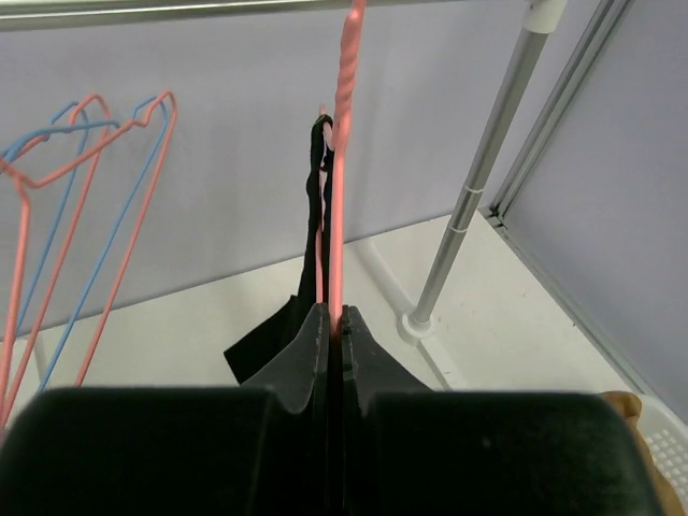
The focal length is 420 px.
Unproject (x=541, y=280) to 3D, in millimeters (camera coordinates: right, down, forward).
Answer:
(386, 36, 822)

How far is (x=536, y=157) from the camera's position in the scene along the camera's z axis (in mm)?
802

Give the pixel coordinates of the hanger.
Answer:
(338, 216)

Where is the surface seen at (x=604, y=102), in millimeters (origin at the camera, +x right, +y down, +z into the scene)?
(413, -254, 661)

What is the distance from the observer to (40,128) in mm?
405

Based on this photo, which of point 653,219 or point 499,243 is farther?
point 499,243

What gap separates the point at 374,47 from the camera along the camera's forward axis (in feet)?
1.644

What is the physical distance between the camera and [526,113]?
2.386ft

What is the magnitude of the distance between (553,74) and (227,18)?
538mm

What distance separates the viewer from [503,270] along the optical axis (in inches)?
31.26

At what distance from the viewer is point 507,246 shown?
2.742 ft

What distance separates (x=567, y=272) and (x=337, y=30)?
2.090 ft

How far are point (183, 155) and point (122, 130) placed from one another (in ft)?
0.241

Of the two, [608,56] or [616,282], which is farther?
[616,282]

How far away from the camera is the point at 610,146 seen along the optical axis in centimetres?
67.4

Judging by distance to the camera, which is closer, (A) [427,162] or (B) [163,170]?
(B) [163,170]

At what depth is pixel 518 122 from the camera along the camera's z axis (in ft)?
2.419

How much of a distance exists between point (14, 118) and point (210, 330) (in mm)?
365
